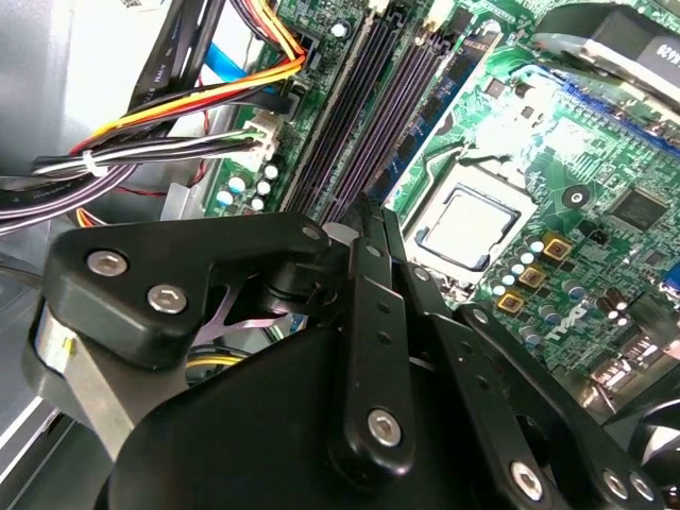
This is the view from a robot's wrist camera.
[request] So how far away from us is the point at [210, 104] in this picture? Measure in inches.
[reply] 5.5 in
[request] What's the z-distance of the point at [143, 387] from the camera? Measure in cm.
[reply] 6.8 cm
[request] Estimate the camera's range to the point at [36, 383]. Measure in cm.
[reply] 8.0 cm
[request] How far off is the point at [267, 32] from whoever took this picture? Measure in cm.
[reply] 13.6 cm
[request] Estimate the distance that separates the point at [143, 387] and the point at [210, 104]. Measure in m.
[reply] 0.100 m
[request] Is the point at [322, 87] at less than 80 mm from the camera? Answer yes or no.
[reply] no
